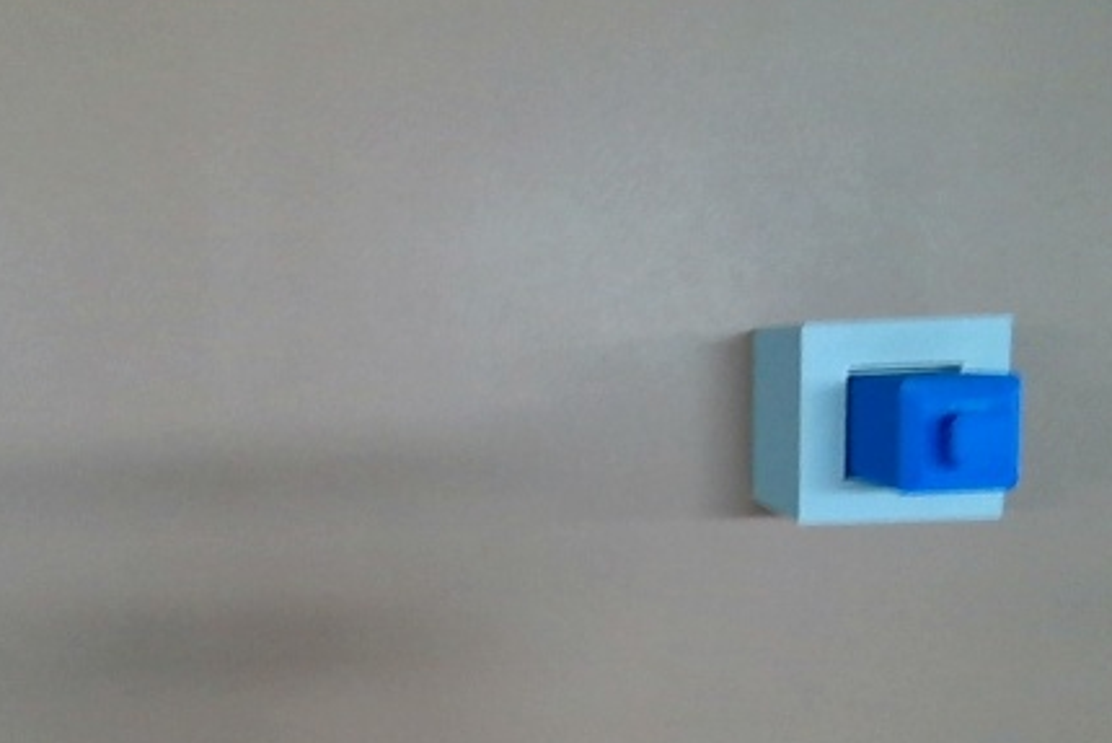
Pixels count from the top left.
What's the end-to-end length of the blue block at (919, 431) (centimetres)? 7.0 centimetres.
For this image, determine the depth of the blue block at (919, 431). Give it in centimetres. 39.0 centimetres.
